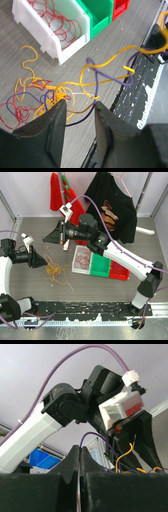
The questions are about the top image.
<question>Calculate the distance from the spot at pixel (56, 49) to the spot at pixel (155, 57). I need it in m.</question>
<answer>0.433 meters</answer>
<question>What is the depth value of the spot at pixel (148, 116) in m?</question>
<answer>0.497 meters</answer>
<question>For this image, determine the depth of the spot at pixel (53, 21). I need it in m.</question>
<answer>0.403 meters</answer>
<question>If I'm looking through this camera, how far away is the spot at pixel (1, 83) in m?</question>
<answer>0.310 meters</answer>
